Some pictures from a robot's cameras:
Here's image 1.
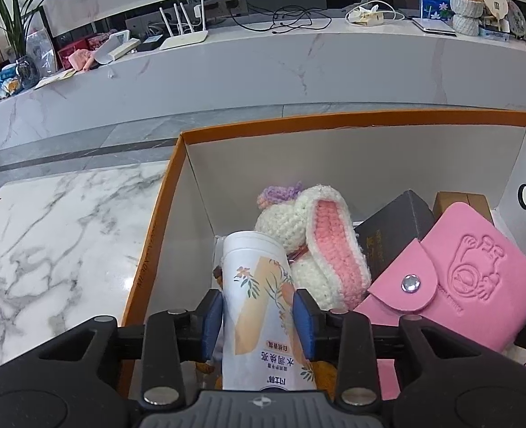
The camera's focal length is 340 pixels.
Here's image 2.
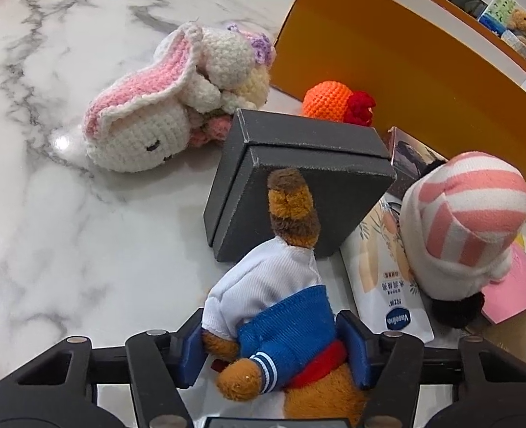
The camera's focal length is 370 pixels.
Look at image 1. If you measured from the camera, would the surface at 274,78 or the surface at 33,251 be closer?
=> the surface at 33,251
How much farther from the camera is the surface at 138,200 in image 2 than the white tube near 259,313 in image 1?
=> 0.048 m
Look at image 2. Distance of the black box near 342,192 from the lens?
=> 0.164 m
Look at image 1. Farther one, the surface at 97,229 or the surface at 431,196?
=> the surface at 97,229
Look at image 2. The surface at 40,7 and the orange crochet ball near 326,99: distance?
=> 0.315 m
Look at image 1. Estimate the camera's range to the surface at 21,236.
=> 0.354 m
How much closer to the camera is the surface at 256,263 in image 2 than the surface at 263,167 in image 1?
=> 0.126 m
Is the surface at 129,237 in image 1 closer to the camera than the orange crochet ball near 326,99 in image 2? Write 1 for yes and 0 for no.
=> 0
